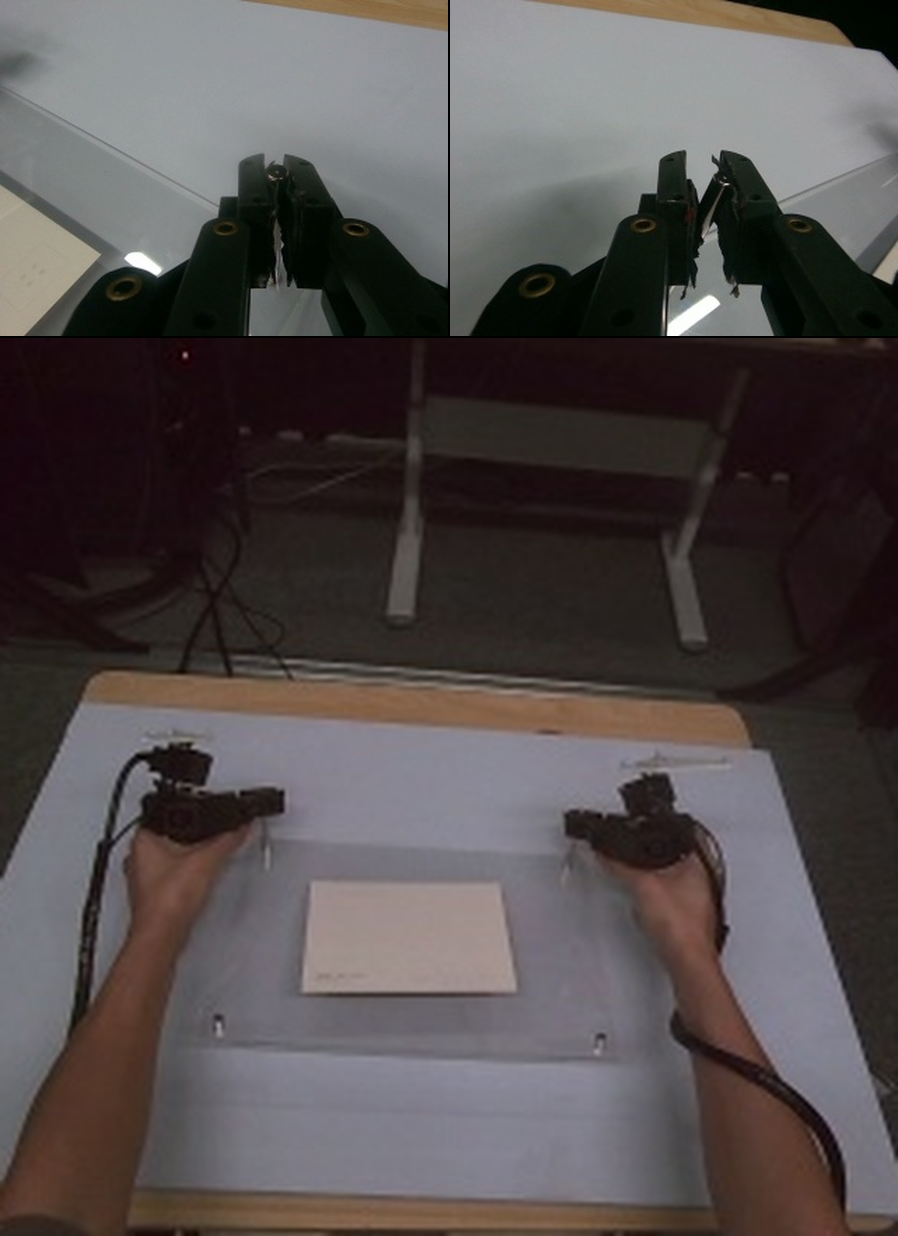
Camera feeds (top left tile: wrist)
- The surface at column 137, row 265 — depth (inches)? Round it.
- Approximately 6 inches
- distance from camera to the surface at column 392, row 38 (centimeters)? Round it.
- Approximately 19 centimeters
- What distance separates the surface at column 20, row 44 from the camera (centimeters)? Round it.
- Approximately 34 centimeters
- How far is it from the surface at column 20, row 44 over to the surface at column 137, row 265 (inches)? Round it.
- Approximately 12 inches
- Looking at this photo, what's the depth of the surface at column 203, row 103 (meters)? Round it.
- Approximately 0.21 meters
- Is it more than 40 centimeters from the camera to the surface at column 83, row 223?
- No
